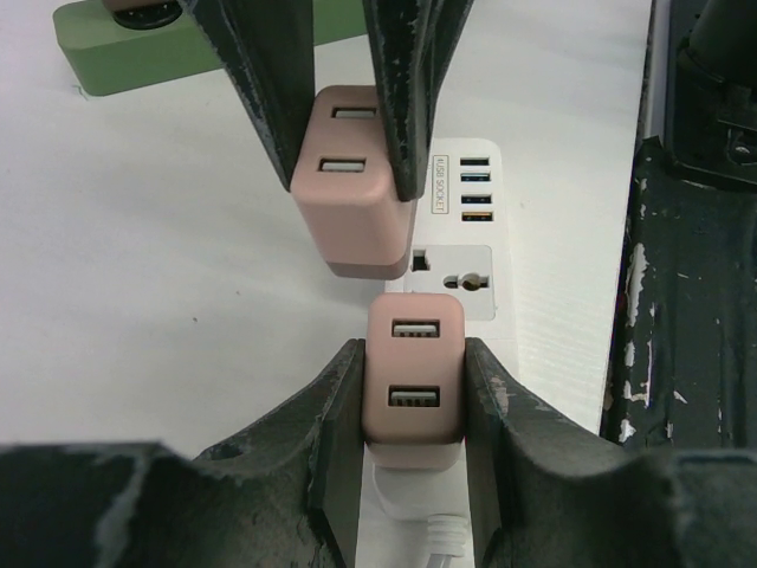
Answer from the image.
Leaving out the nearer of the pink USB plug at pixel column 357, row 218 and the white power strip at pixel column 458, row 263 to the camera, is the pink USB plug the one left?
no
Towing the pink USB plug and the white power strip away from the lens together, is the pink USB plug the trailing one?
yes
